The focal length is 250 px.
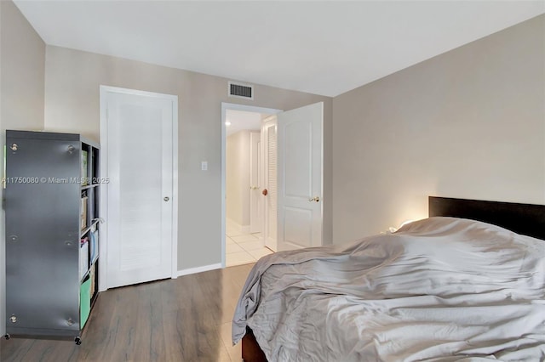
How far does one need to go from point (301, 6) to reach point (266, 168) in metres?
2.66

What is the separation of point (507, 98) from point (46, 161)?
3.51 m

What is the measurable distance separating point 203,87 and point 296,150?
4.56 ft

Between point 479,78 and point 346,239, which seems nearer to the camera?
point 479,78

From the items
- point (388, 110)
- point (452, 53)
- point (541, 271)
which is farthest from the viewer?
point (388, 110)

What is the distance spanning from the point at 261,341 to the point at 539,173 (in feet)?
7.44

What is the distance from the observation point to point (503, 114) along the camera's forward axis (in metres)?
2.00

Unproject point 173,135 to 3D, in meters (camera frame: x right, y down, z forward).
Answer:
(-1.13, -0.52, 2.81)

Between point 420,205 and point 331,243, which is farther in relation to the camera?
point 331,243

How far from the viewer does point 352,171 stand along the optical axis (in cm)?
339

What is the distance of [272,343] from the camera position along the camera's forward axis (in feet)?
3.73

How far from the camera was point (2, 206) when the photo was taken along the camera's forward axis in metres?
1.68

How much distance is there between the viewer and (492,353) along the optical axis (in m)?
0.74

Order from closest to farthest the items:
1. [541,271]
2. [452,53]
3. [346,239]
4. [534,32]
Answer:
[541,271] < [534,32] < [452,53] < [346,239]

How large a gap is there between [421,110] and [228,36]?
206cm

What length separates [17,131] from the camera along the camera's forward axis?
1648mm

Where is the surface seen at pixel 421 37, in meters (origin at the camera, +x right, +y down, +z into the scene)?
(1.32, -1.27, 2.17)

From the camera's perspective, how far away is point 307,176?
10.1 ft

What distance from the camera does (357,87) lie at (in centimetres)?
333

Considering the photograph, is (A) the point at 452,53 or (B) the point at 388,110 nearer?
(A) the point at 452,53

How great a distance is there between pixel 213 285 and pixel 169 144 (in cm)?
164

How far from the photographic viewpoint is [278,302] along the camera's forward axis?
1.27m

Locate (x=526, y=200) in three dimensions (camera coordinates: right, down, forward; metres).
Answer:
(1.92, 0.15, 1.85)
